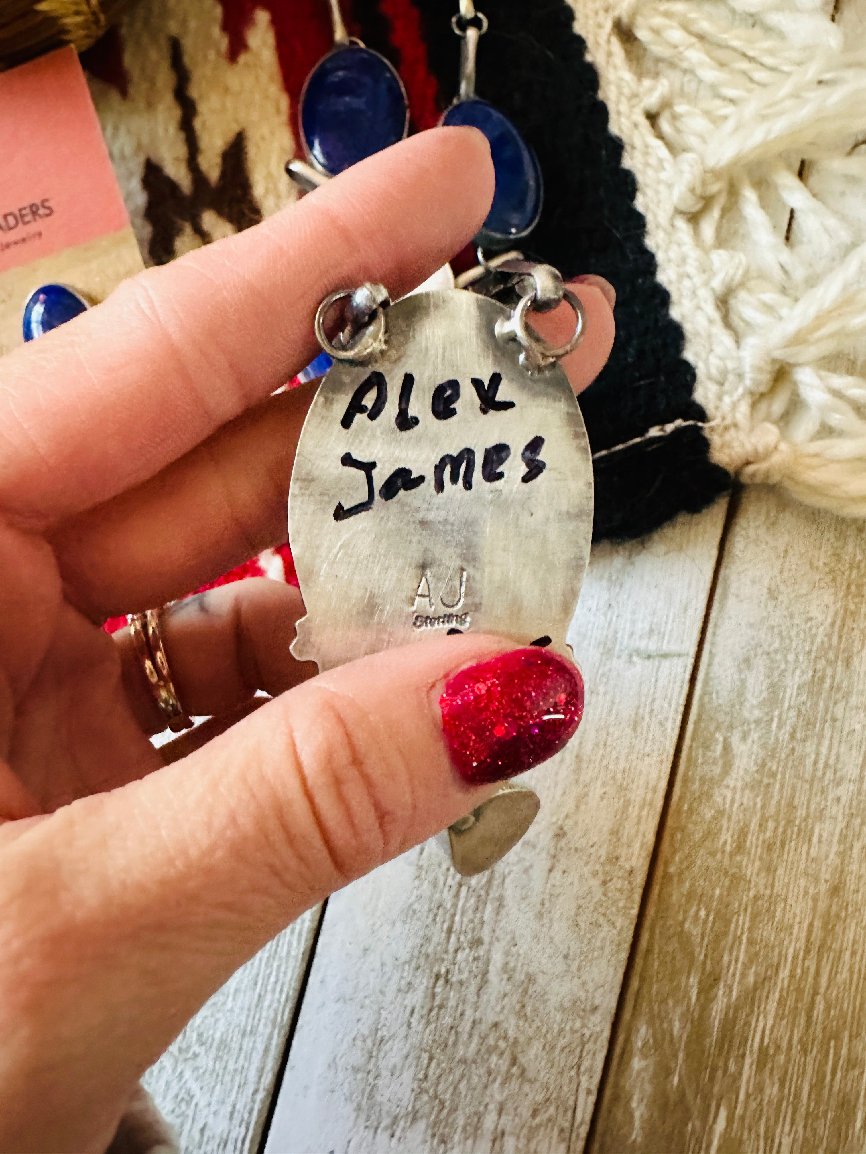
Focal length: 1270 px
<question>So is the spot at pixel [375, 21] further from the camera than 0.1 m, would you say?</question>
<answer>yes</answer>
<question>So is the blue lapis stone at [507, 171] further from the camera than 0.1 m, would you say?</question>
<answer>yes</answer>
<question>So is the silver jump ring at [540, 342] further from the camera than 0.2 m, would you say?</question>
<answer>no</answer>
<question>So is the silver pendant at [441, 487] further from the camera than 0.082 m, would you say?</question>
<answer>yes</answer>
<question>So is the spot at pixel [607, 907] further from the camera than 0.3 m, would you say?</question>
<answer>no</answer>
